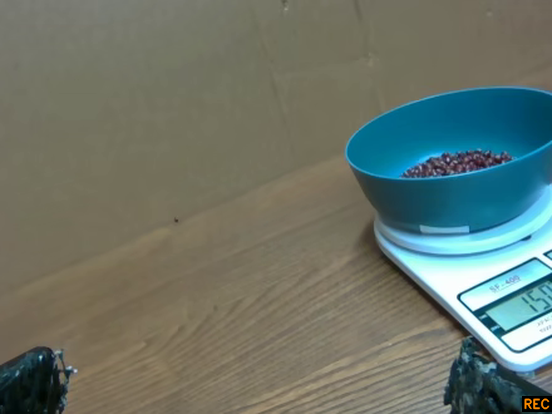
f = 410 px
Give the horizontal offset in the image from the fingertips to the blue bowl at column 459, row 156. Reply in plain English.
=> From here, 189 millimeters to the right.
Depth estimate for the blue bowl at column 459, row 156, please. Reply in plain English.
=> Close to 384 millimeters.
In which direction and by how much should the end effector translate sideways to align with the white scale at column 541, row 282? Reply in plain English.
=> Probably 191 millimeters to the right.
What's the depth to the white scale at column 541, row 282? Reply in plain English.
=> 274 millimeters.
